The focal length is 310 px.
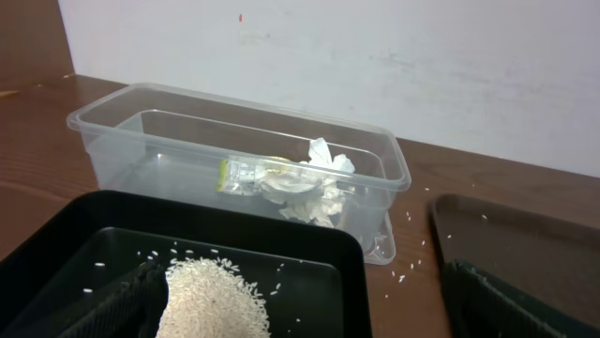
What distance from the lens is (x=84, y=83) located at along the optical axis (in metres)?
0.607

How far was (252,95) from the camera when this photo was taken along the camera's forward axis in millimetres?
597

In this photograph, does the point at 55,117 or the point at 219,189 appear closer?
the point at 219,189

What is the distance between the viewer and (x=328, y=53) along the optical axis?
1.764 ft

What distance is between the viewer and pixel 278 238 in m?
0.299

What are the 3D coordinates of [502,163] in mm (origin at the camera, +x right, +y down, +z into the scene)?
(386, -10, 579)

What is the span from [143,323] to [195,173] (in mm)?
205

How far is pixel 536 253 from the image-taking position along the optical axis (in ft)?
1.216

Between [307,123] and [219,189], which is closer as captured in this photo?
[219,189]

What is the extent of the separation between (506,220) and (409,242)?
0.564ft

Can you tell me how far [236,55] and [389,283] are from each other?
46.4cm

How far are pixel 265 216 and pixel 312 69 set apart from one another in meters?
0.352

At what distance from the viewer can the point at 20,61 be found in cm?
53.4

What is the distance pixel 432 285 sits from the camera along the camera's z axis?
309mm

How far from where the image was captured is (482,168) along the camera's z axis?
550mm

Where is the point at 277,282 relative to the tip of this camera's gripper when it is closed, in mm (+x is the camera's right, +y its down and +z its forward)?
(-22, 70, 185)

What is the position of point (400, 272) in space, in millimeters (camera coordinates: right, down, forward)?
(103, 108, 317)

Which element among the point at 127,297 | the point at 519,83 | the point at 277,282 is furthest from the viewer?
the point at 519,83

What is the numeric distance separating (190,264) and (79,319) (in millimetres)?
236

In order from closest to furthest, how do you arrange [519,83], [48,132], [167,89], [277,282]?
[277,282], [167,89], [48,132], [519,83]

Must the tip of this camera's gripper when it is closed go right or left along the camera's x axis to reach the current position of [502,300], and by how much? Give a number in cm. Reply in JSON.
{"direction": "right", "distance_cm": 4.6}

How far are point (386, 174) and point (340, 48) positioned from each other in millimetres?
299

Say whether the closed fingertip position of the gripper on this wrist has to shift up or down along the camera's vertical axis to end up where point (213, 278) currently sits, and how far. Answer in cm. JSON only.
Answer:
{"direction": "down", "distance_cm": 6.5}

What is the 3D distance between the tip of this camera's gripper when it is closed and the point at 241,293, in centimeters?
19.3

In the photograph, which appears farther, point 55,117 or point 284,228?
point 55,117

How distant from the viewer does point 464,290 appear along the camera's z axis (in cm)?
8.4

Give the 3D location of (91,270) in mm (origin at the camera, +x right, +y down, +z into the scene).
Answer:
(-182, 88, 261)
